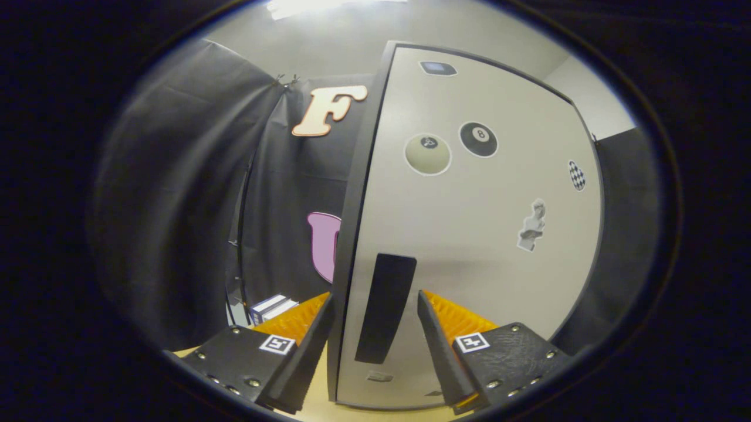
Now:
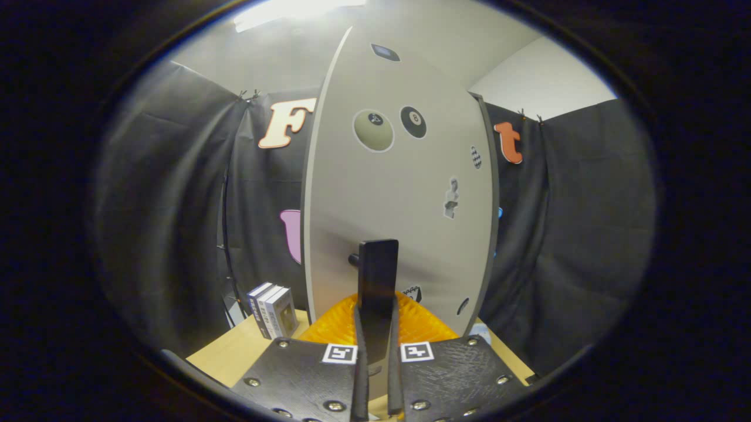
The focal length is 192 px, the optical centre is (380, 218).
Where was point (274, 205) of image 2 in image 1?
[302, 204]
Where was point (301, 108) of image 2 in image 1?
[346, 95]
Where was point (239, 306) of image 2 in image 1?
[243, 309]
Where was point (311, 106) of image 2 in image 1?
[358, 94]
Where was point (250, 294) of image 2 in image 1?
[255, 308]
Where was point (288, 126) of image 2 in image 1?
[329, 114]
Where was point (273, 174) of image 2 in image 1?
[305, 168]
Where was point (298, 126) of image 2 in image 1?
[341, 114]
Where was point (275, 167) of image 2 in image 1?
[308, 160]
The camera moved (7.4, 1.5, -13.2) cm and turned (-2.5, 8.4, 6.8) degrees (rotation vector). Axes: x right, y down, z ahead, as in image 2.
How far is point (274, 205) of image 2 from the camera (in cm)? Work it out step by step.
In image 1: (302, 204)
Lens distortion: too large to triangulate
Depth ≈ 70.2 cm
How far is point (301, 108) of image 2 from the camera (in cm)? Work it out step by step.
In image 1: (346, 95)
Lens distortion: too large to triangulate
Depth ≈ 69.6 cm
